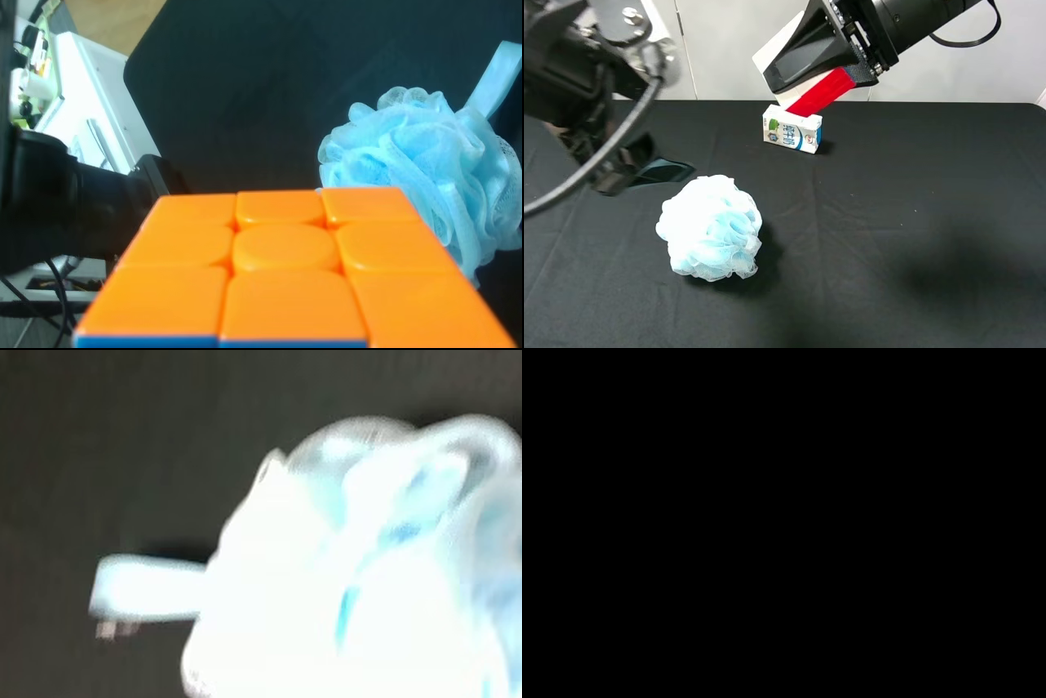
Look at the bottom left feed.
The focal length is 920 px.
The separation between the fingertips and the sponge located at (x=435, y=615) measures 0.133 meters.
